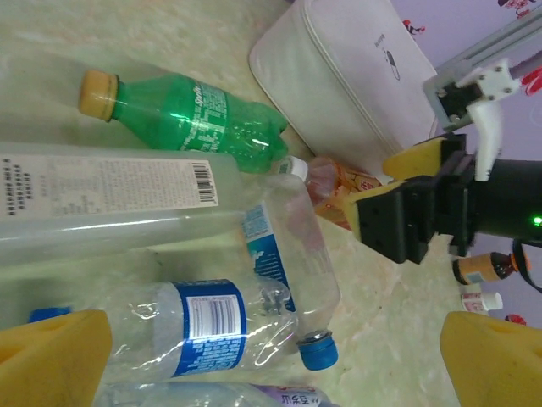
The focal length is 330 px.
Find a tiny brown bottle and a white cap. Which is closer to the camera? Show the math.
Tiny brown bottle: pixel (494, 266), depth ≈ 51.1 cm
White cap: pixel (294, 165), depth ≈ 30.7 cm
Depths: 30.7 < 51.1
Closer: white cap
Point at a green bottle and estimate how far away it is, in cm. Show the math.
Location: (175, 112)
Endpoints: (81, 89), (282, 141)
Apparent size = √((282 − 81)² + (141 − 89)²) = 208 px
Actual size ≈ 15.6 cm
Depth = focal length × actual size / apparent size = 330 × 15.6 / 208 = 24.8 cm
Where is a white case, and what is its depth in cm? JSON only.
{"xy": [324, 61], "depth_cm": 32.8}
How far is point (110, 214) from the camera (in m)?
0.17
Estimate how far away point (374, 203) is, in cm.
24.0
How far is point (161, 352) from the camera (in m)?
0.18
